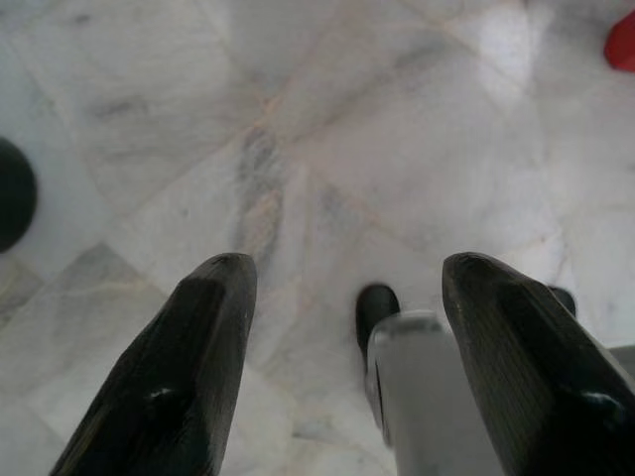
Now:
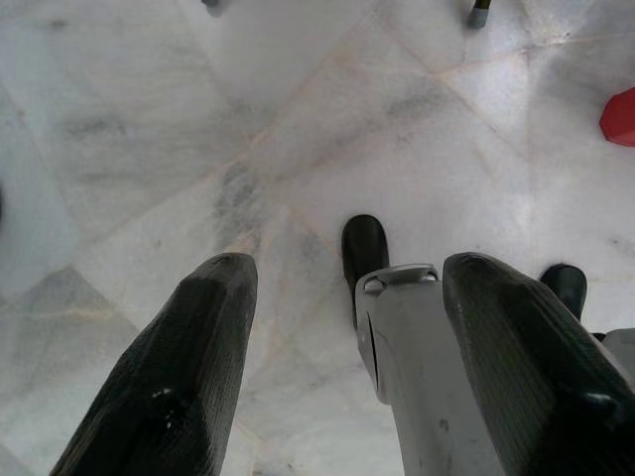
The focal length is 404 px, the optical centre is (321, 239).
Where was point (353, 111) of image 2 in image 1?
[361, 68]
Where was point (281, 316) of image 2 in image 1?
[308, 273]
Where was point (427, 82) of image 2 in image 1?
[429, 34]
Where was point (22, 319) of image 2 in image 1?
[60, 298]
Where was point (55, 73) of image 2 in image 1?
[81, 63]
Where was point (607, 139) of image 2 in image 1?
[614, 68]
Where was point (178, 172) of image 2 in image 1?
[199, 142]
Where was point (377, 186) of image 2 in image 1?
[391, 137]
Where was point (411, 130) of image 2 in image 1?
[418, 80]
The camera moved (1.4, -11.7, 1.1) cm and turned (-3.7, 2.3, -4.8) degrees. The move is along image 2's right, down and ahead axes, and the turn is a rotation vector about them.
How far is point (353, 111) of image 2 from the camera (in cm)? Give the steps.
Same point in image 1: (361, 68)
Lens distortion: small
With the camera's turn undone = (361, 68) rotated by (3.7, -2.3, 4.8) degrees = (361, 41)
Shift in y = 41 − 111 = -70 px
Pixels from centre = 41 − 239 = -198 px
Depth = (focal length × move down − pixels from centre × move ahead) ÷ shift = (404 × (-11.7) − (-198) × 1.1) ÷ (-70) = (-4726.8 − (-217.8)) ÷ (-70) = -4509 ÷ (-70) = 64.4 cm
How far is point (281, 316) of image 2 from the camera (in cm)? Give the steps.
Same point in image 1: (308, 273)
Lens distortion: small
With the camera's turn undone = (308, 273) rotated by (3.7, -2.3, 4.8) degrees = (290, 245)
Shift in y = 245 − 316 = -71 px
Pixels from centre = 245 − 239 = 6 px
Depth = (focal length × move down − pixels from centre × move ahead) ÷ shift = (404 × (-11.7) − 6 × 1.1) ÷ (-71) = (-4726.8 − 6.6) ÷ (-71) = -4733.4 ÷ (-71) = 66.7 cm
